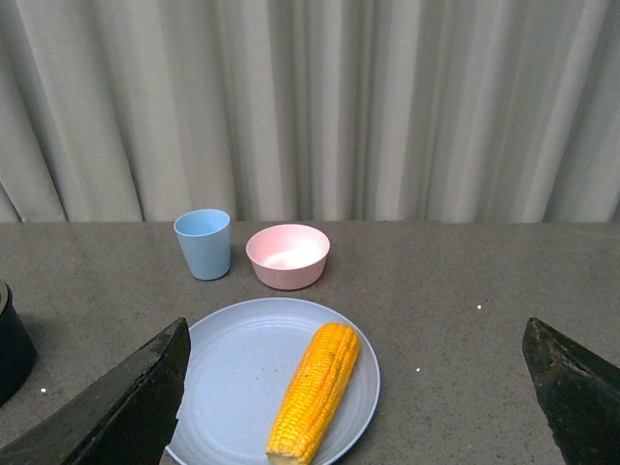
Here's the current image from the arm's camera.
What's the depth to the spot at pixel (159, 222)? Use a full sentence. The spot at pixel (159, 222) is at a depth of 744 millimetres.
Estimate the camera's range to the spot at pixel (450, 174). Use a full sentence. The range from the camera to the spot at pixel (450, 174) is 711 millimetres.
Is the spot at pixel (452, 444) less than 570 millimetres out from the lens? yep
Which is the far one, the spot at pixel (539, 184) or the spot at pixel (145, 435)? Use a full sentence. Of the spot at pixel (539, 184) and the spot at pixel (145, 435), the more remote from the camera is the spot at pixel (539, 184).
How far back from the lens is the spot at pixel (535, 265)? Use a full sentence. In this image, the depth of the spot at pixel (535, 265) is roughly 605 millimetres.
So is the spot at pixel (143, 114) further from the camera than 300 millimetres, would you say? yep
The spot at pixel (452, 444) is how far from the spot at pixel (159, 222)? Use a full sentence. The 3D distance between the spot at pixel (159, 222) and the spot at pixel (452, 444) comes to 593 millimetres.
